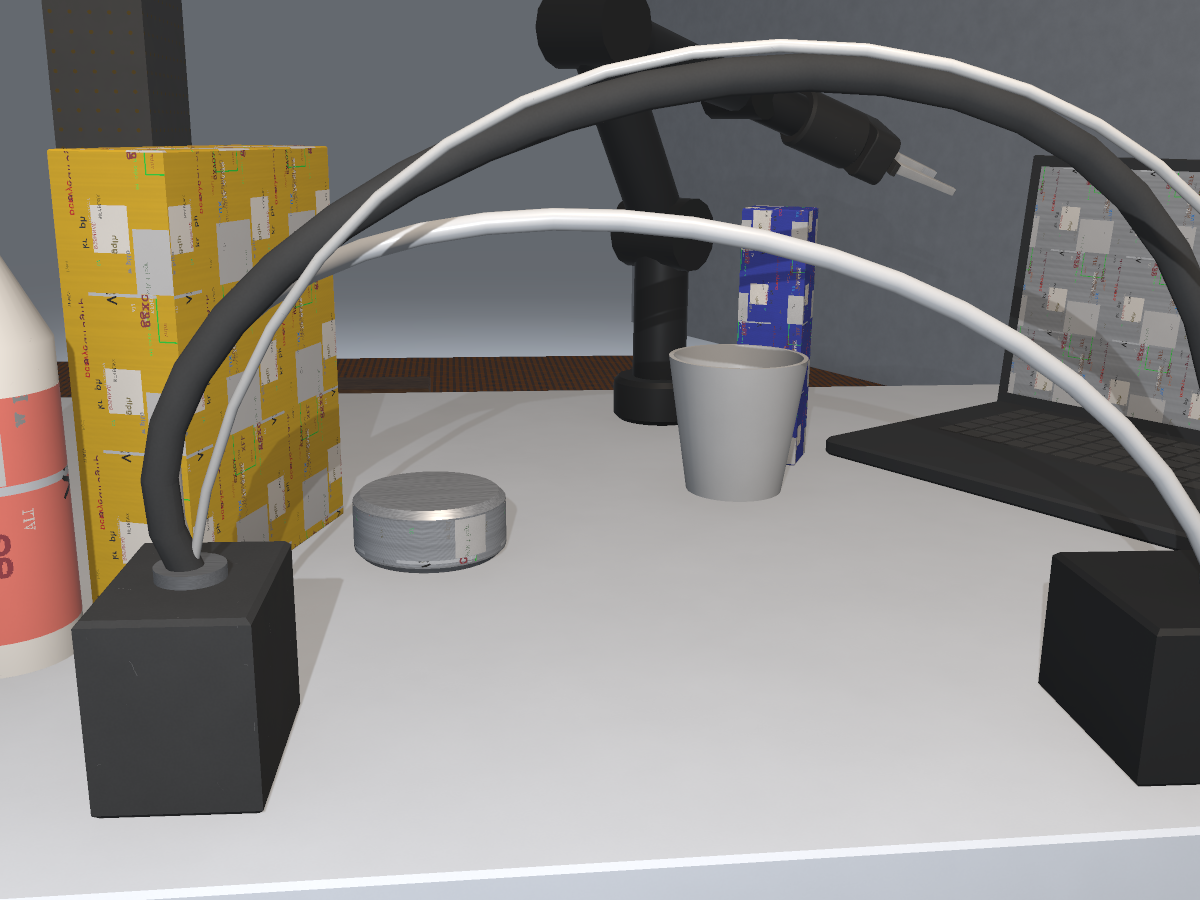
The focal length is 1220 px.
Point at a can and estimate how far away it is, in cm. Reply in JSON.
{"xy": [429, 521], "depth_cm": 64.4}
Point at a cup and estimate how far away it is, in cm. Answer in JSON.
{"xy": [736, 417], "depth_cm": 76.5}
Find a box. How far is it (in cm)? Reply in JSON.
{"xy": [149, 303], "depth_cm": 55.7}
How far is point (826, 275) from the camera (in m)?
4.907
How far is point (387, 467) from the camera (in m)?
0.857
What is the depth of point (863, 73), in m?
0.411
